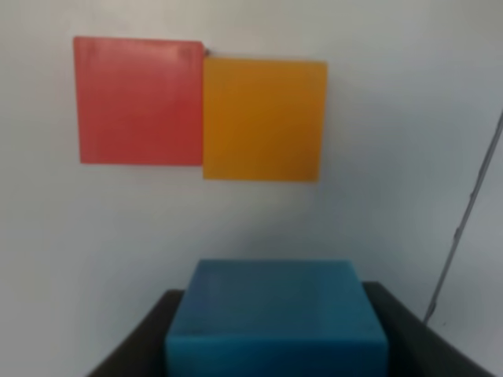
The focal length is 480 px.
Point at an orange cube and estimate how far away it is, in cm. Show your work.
Position in the image: (265, 119)
Endpoints: (202, 117), (324, 123)
Size in pixels = √((324 − 202)² + (123 − 117)²) = 122 px
Real size ≈ 4.0 cm
Distance = focal length × real size / size in pixels = 480 × 4.0 / 122 = 15.7 cm
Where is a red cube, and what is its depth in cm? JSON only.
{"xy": [140, 101], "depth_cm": 15.5}
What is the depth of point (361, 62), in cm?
18.8
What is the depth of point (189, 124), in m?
0.157
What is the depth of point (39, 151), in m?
0.191
